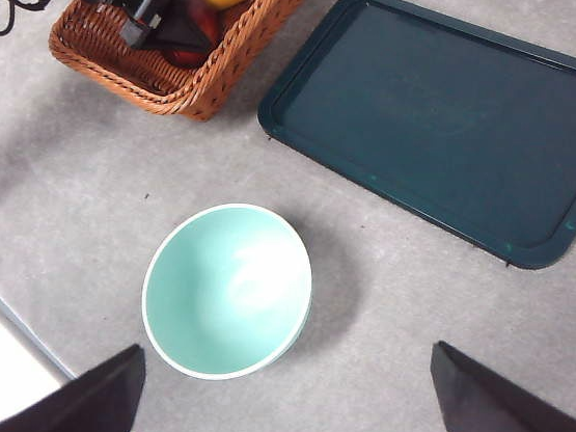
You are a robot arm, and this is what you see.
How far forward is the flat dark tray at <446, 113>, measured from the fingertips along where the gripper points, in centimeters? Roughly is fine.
28
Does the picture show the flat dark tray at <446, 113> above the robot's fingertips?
yes
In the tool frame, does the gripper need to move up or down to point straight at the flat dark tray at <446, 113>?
up
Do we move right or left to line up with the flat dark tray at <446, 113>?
right
